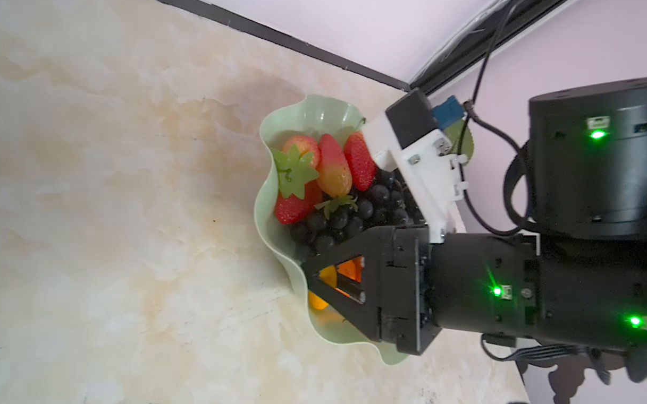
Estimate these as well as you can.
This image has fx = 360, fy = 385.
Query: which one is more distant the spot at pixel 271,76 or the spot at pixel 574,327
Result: the spot at pixel 271,76
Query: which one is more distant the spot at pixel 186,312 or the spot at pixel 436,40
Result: the spot at pixel 436,40
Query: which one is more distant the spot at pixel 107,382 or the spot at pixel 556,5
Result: the spot at pixel 556,5
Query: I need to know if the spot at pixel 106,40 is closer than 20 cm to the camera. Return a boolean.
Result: false
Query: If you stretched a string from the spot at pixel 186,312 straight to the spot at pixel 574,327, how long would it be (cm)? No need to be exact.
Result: ~23 cm
